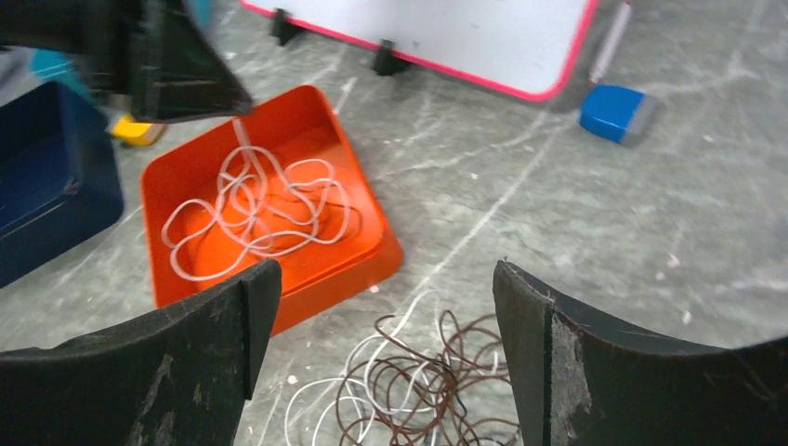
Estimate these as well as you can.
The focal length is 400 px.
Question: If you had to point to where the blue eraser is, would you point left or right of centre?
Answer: right

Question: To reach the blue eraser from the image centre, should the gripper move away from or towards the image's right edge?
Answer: towards

